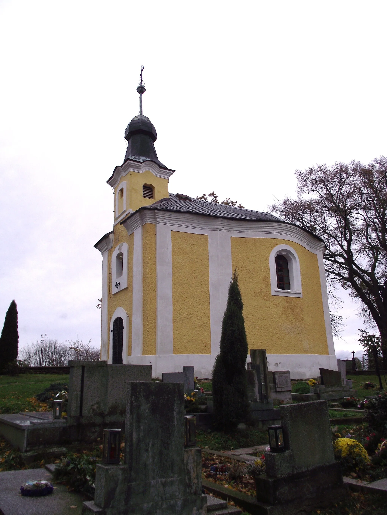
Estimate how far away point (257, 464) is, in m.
4.219
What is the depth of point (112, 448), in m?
2.984
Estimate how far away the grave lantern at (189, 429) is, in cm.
330.7
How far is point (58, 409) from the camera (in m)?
5.973
